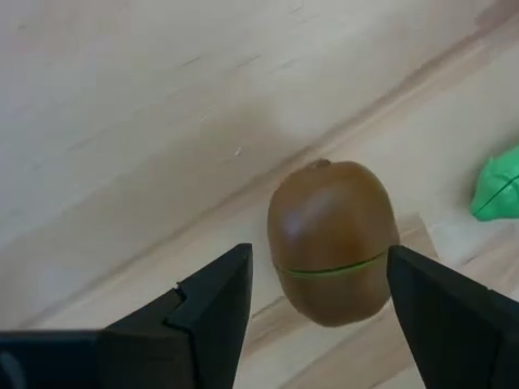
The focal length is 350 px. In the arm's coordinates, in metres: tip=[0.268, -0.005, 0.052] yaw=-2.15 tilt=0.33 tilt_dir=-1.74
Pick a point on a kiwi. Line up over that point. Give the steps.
Kiwi: at (332, 256)
Spot straight below the gripper: (293, 232)
Offset right in the image ≈ 0.013 m
Offset up in the image ≈ -0.009 m
Image right, in the arm's axes = (cos(yaw), sin(yaw)) = (cos(-2.15), sin(-2.15)) = (-0.547, -0.837)
Image up, in the arm's axes = (-sin(yaw), cos(yaw)) = (0.837, -0.547)
Move = offset right * image right + offset up * image up = 0.013 * (-0.547, -0.837) + (-0.009) * (0.837, -0.547) = (-0.015, -0.006) m
Target = tip + move = (0.268, -0.005) + (-0.015, -0.006) = (0.253, -0.011) m
Length of the move = sqrt((-0.015)^2 + (-0.006)^2) = 0.016 m
Lined up before the move (within 0.02 m)? 0.016 < 0.02, so yes
